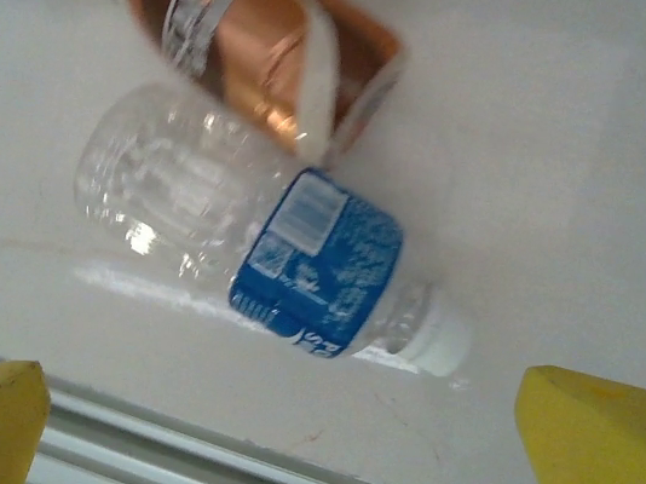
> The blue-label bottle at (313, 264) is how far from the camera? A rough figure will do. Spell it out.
Sixteen centimetres.
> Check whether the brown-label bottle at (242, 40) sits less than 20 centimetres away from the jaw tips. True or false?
True.
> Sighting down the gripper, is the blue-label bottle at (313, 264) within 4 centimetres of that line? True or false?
True.
